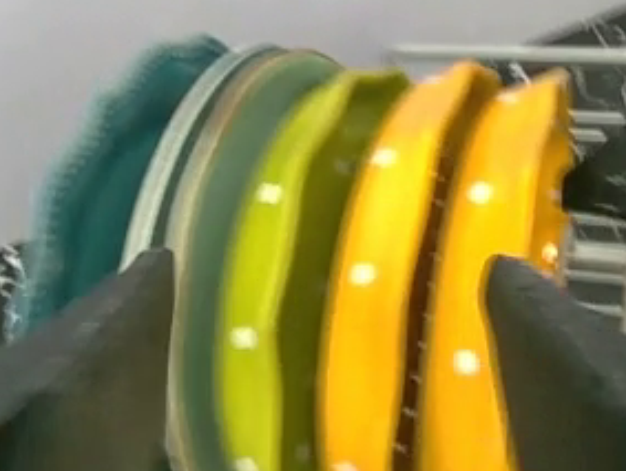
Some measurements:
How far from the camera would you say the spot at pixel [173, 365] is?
265 mm
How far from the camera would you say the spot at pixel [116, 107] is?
304 mm
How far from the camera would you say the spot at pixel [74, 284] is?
289 mm
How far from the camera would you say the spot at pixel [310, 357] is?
265 mm
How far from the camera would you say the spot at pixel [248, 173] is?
281 mm
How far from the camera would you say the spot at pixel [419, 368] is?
249 mm
